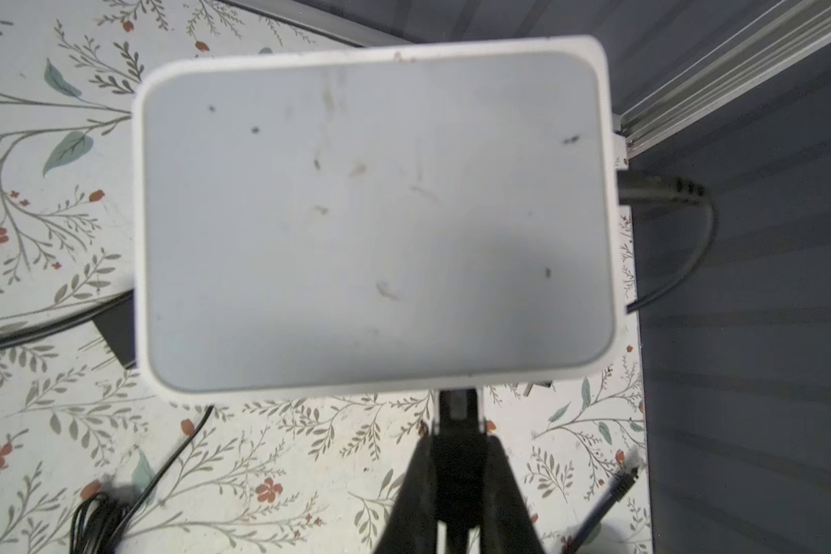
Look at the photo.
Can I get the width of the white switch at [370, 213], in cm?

The span of the white switch at [370, 213] from edge to edge is 7.4 centimetres.

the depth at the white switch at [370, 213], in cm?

The white switch at [370, 213] sits 8.1 centimetres from the camera.

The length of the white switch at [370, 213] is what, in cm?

The real-world length of the white switch at [370, 213] comes to approximately 11.2 centimetres.

